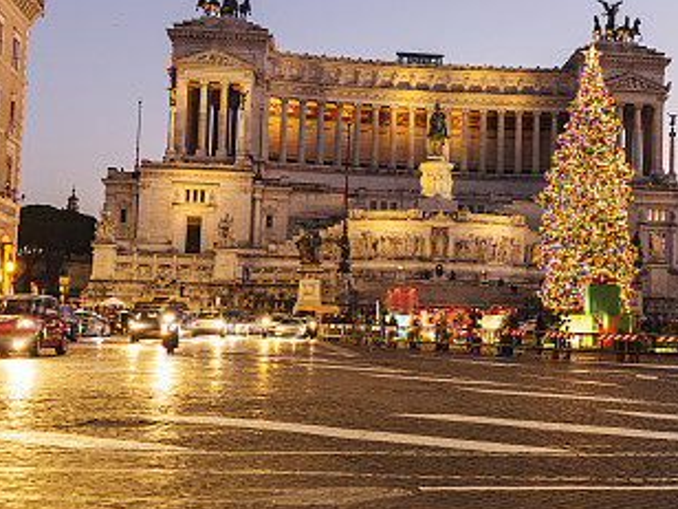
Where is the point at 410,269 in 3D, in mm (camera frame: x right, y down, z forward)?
(5167, 1090, 80032)

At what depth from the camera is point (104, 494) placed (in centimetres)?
853

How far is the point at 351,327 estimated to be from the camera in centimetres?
5690

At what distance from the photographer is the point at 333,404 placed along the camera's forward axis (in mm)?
16590

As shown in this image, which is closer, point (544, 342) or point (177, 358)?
point (177, 358)

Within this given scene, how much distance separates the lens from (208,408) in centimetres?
1556

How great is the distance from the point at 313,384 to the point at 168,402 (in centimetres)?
478

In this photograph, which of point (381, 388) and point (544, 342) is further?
point (544, 342)

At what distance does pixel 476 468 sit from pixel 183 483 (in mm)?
2566

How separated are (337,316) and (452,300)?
846 centimetres

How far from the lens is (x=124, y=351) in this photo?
1417 inches

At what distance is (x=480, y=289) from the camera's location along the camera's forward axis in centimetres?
7463

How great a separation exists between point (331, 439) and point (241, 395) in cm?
609

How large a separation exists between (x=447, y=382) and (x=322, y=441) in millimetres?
10733

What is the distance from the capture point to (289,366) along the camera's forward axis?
27.4 meters

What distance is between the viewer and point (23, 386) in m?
19.0

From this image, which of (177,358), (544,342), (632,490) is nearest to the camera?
(632,490)

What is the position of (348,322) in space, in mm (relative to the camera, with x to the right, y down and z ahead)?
(674, 3741, 62733)

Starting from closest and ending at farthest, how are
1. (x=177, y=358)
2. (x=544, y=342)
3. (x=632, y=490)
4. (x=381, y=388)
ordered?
(x=632, y=490) < (x=381, y=388) < (x=177, y=358) < (x=544, y=342)

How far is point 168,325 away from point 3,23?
27.6 metres

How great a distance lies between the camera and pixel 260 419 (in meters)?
14.2

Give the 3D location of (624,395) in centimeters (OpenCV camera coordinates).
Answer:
(495, 246, 1919)
